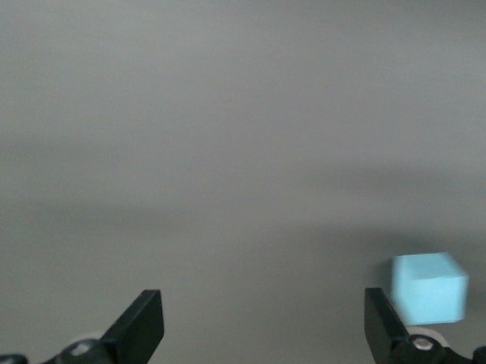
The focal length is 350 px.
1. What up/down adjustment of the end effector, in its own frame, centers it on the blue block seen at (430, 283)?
down: 2.8 inches
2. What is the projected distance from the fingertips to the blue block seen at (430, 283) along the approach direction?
8.4 inches
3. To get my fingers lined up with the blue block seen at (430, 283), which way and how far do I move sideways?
right: 6.7 inches
